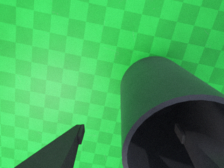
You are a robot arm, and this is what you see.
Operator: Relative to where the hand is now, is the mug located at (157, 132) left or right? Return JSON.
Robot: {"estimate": "right"}
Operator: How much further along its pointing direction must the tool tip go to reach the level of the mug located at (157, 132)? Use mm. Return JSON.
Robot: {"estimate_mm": 45}
